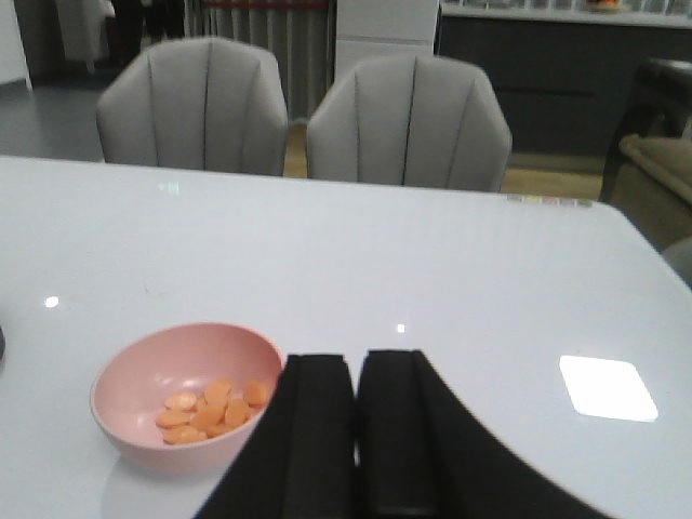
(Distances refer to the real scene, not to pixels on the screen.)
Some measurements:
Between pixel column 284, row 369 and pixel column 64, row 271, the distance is 60.6 cm.
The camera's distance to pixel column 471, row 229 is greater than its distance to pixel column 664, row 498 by 38.1 cm.
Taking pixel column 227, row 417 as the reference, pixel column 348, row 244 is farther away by 30.2 cm.
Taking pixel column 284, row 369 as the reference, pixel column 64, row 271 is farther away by 51.4 cm.
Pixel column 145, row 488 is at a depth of 37.1 cm.
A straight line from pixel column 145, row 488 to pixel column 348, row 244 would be 40.3 cm long.
